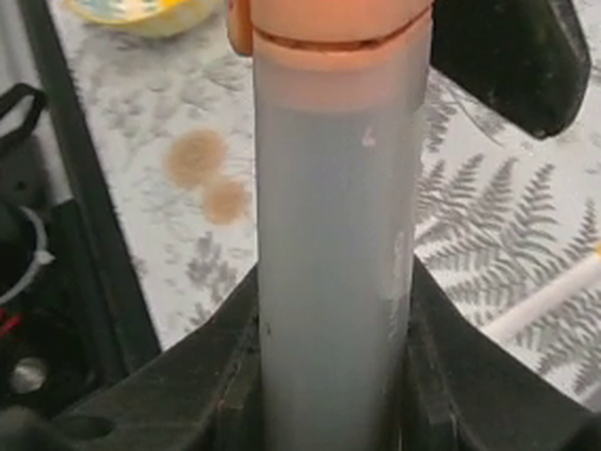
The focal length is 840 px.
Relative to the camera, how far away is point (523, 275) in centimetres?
40.4

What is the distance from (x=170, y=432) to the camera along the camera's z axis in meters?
0.074

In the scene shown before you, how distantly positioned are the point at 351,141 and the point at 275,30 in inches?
0.52

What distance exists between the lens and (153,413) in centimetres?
8.1

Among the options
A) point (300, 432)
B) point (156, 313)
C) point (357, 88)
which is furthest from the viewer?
point (156, 313)

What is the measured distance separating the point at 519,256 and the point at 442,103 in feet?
0.343

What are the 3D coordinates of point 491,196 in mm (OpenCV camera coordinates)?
(99, -15, 429)

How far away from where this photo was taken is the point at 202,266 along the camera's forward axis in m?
0.466

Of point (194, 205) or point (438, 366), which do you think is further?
point (194, 205)

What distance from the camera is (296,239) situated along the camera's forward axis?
0.280 ft

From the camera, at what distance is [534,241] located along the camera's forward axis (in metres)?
0.410

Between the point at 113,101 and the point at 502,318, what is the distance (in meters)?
0.295

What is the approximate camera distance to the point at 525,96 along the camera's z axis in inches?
4.35

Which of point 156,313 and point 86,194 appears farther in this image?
point 86,194

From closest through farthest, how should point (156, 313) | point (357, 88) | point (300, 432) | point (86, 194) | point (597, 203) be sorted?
point (357, 88), point (300, 432), point (597, 203), point (156, 313), point (86, 194)

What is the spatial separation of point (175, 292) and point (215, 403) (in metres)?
0.385

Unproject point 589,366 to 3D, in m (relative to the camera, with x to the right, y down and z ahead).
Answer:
(0.131, 0.064, 0.375)

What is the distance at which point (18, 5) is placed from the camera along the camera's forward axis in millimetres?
628

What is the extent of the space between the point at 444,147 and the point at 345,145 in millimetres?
382

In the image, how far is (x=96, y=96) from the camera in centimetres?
55.4

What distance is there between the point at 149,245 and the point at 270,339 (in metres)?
0.398

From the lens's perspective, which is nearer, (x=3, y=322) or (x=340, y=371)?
(x=340, y=371)

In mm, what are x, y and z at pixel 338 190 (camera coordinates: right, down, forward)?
(4, -3, 81)
